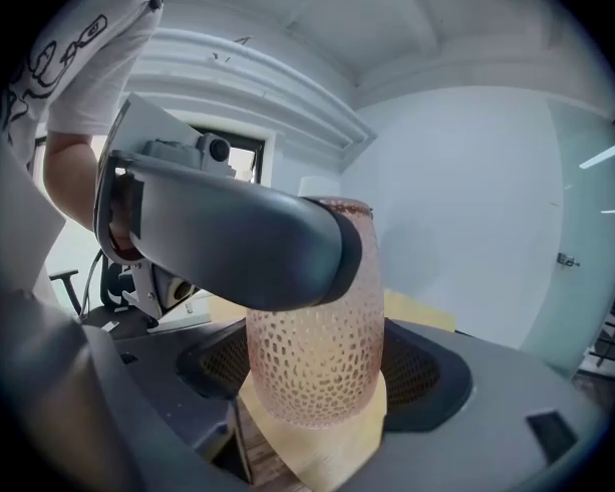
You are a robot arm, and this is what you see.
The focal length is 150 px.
please estimate depth for pixel (412,237)
[a] 26.8 cm [b] 12.2 cm [c] 128.6 cm [d] 58.7 cm
c

How far does the camera sit from pixel (239,115)?
[a] 167.5 cm [b] 103.0 cm
b

Next: depth of pixel (354,183) minus depth of pixel (413,237).
[a] 46.9 cm [b] 189.8 cm [c] 94.3 cm
a

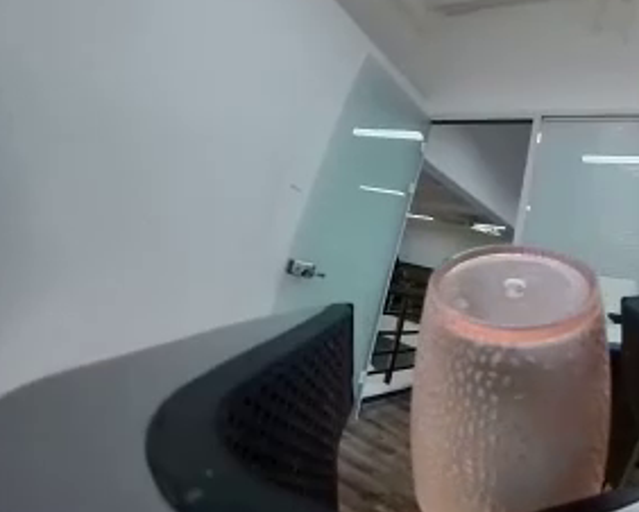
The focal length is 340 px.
please estimate depth for pixel (535,112)
[a] 178.2 cm [b] 123.4 cm
a

How far does the camera sit from pixel (248,254)?
[a] 184.5 cm [b] 98.3 cm [c] 52.3 cm [d] 27.9 cm
a

Next: depth of pixel (343,232) minus depth of pixel (585,236).
[a] 113.6 cm [b] 65.5 cm
b

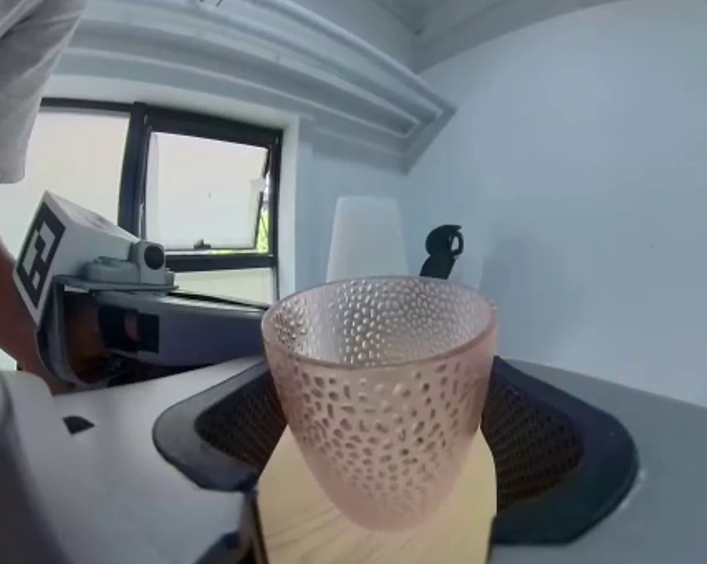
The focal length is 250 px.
please estimate depth for pixel (214,146)
[a] 267.6 cm [b] 140.4 cm
b

How far does the camera sit from pixel (305,38)?
[a] 85.1 cm [b] 54.0 cm
a

Next: depth of pixel (350,109) minus depth of pixel (442,230).
[a] 61.2 cm [b] 18.7 cm [c] 33.9 cm [d] 10.4 cm
c

